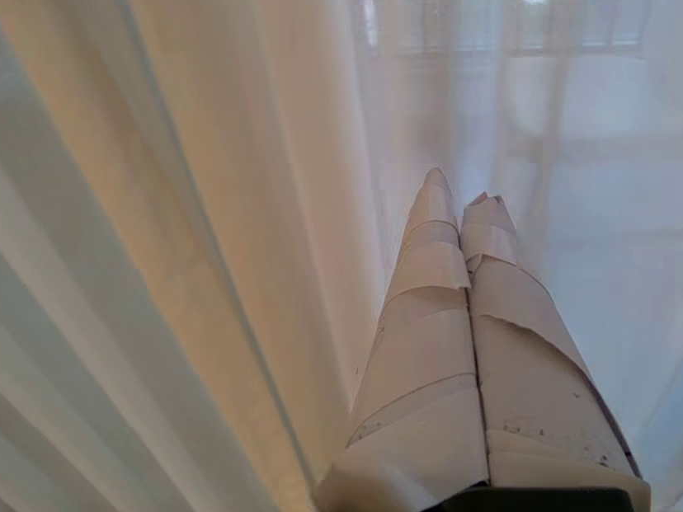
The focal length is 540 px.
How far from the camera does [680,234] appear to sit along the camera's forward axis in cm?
60.3

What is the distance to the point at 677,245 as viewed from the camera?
2.006 feet

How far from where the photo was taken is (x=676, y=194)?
57.1 centimetres

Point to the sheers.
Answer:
(667, 281)

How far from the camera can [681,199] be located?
0.575 m
